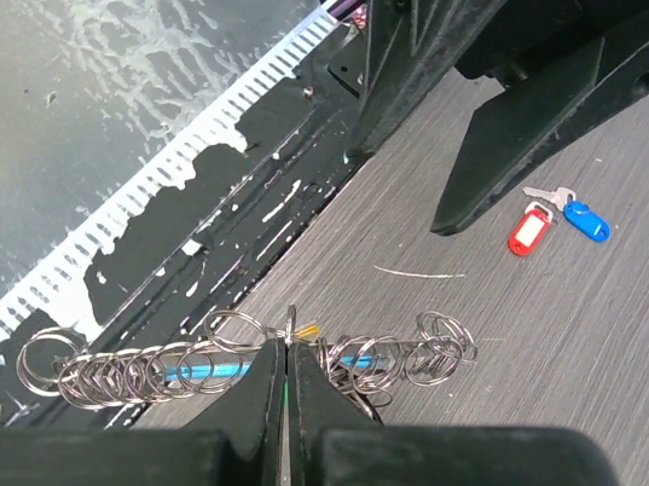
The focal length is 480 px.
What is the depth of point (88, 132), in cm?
37.8
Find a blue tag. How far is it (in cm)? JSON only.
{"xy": [578, 212], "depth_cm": 43.1}
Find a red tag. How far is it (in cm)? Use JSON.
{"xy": [532, 229], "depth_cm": 41.9}
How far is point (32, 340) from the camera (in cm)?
33.3
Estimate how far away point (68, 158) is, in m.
0.370
